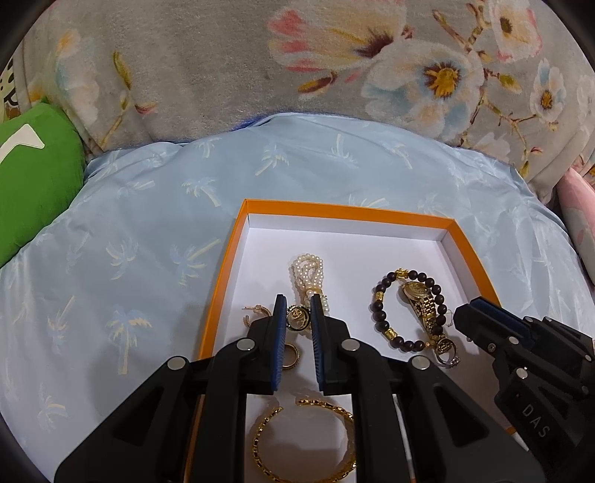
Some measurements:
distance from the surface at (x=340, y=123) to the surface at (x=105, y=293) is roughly 344 mm
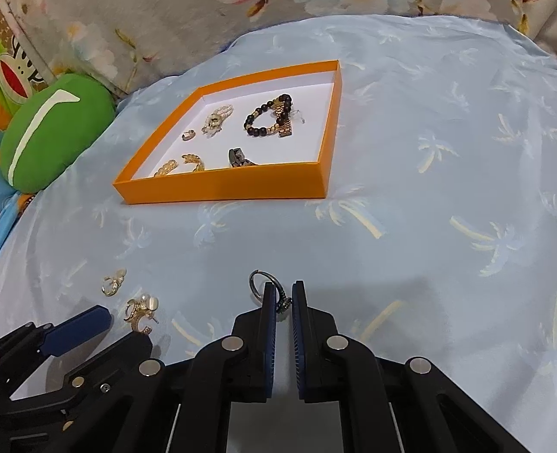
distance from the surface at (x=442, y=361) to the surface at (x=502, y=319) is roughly 40 mm
